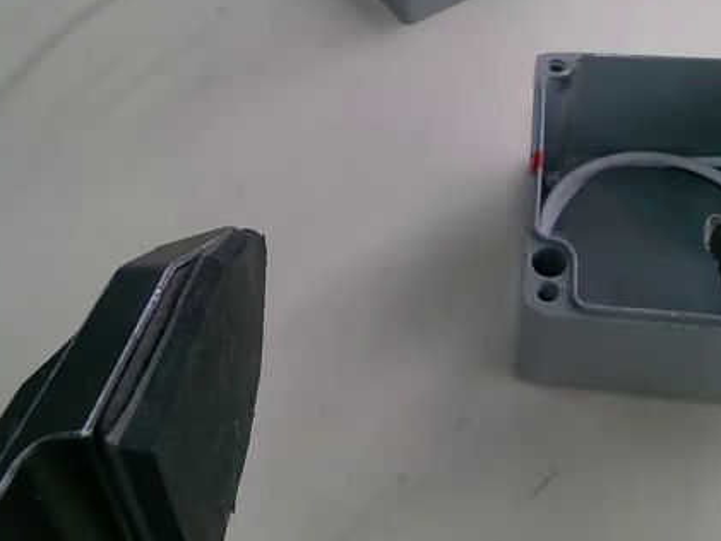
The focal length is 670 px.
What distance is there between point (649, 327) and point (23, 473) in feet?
0.368

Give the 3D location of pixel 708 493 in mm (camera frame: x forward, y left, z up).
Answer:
(145, -77, -49)

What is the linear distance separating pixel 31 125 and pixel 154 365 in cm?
20.9

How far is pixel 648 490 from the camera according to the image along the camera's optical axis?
0.149 meters

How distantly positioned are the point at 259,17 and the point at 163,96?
51 mm

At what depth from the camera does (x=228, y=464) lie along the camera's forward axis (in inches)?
3.12

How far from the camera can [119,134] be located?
0.764ft

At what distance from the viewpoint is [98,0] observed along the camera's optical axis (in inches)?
10.81

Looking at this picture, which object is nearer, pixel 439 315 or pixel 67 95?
pixel 439 315

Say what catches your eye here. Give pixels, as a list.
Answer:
- box (684, 221)

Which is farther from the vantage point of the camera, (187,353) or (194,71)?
(194,71)

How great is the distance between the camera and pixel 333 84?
23.4 cm

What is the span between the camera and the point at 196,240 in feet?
0.292

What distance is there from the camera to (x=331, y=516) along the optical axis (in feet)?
0.520

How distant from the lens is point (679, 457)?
0.151m

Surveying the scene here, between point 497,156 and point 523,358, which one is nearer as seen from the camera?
point 523,358

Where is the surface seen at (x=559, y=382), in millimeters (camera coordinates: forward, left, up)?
(163, -49, -27)

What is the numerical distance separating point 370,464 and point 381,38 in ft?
0.508
